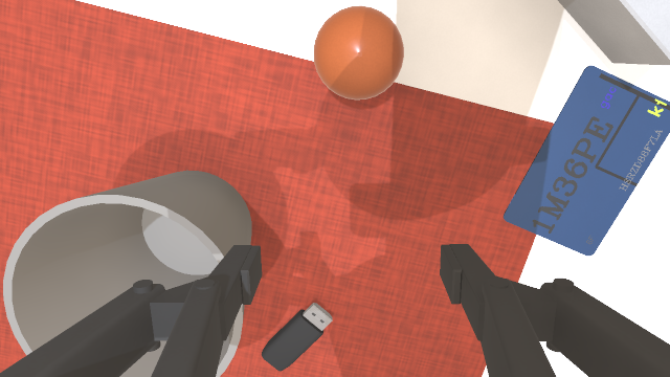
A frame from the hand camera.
Question: Which has the larger distance to the camera, the ball at <358, 52> or the spot at <79, 193>?
Answer: spot at <79, 193>

Question: The card at <590, 161> is how far from the camera? In millimetres, please. Just the number.
Answer: 247

Question: Depth of the plug at <296, 336> from the viewer? In millimetres, please. Just the number.
Answer: 266

Question: What depth would a depth sensor at the camera report for the cup at <121, 253>? In millimetres, please. Just the number.
Answer: 240

Question: Could you tell me how far apart the plug at <296, 336> and the card at <590, 161> really are? In millimetres, please. Just the number.
Answer: 178

Question: How far away from the viewer does the spot at <375, 268> sit? In millimetres, please. Just the number.
Answer: 266

Question: camera to the spot at <461, 9> distance pls
In millimetres, please. Just the number.
Answer: 230

Question: So how far away from us is the spot at <442, 241> in this picture? In millimetres, please. Just the number.
Answer: 261

